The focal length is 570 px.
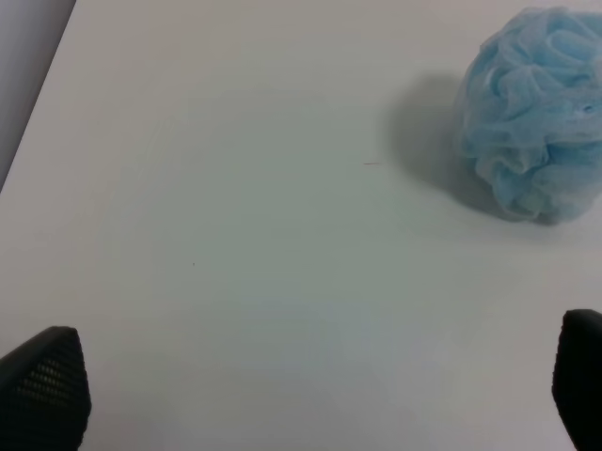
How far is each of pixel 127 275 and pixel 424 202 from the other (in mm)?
224

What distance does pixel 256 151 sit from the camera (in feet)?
1.523

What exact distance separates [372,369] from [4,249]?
0.911ft

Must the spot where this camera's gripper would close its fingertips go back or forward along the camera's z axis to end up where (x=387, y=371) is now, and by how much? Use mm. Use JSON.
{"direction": "forward", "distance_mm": 245}

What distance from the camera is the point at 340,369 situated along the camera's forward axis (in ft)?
1.203

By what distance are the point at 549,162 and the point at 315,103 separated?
20.1 centimetres

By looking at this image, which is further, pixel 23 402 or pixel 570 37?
pixel 570 37

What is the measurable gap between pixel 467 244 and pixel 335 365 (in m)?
0.131

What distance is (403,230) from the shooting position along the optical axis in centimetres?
42.0

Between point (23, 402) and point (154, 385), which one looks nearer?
point (23, 402)

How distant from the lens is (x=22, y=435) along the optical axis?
9.7cm

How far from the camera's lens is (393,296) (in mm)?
392

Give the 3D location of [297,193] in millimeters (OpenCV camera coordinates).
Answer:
(-5, -26, 441)

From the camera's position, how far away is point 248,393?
1.184ft

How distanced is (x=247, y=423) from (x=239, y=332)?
0.059 m

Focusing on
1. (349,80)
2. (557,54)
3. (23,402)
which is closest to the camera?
(23,402)

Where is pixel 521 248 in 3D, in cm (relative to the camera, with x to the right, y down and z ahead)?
(15.4, 1.5, 40.8)

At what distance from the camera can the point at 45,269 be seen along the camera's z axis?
41.2 cm

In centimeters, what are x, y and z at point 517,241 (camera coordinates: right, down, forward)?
(15.2, 1.1, 41.1)

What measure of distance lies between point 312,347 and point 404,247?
0.100 metres

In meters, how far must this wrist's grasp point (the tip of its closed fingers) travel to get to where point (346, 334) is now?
0.264

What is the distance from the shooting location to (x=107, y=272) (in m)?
0.410

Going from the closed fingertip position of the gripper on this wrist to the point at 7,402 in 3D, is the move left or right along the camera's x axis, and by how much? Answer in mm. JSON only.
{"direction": "left", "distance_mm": 51}

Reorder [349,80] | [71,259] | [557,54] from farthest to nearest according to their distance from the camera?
[349,80]
[71,259]
[557,54]

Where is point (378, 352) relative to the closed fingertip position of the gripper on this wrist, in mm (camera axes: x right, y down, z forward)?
(45, 54, 252)

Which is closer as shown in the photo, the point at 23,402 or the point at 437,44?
the point at 23,402

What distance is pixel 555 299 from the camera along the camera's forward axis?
0.387 metres
